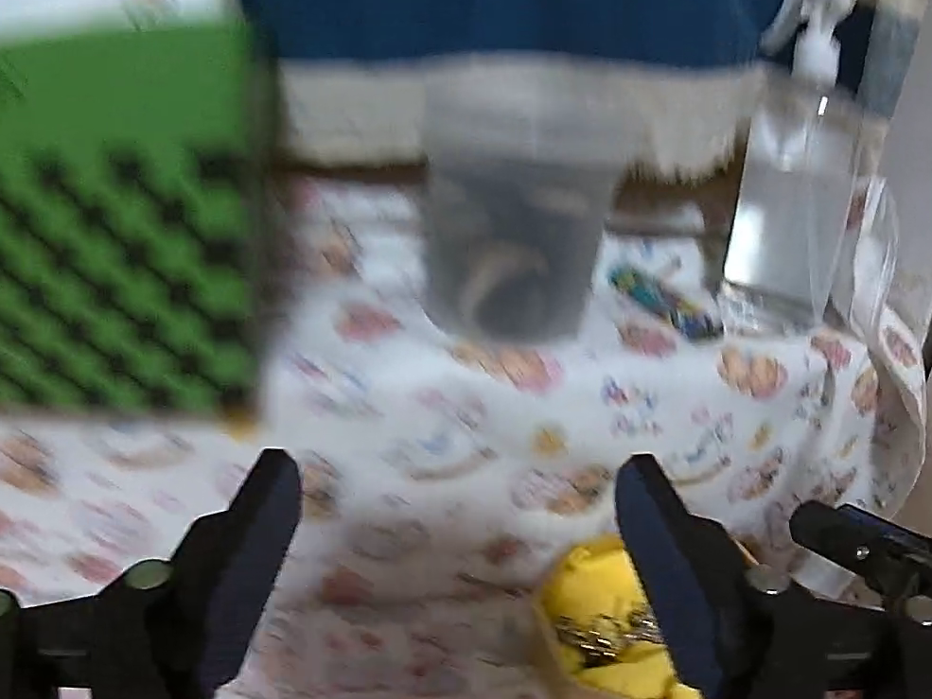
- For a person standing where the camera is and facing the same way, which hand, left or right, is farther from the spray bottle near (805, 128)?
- Left.
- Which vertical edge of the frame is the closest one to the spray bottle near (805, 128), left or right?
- Right.
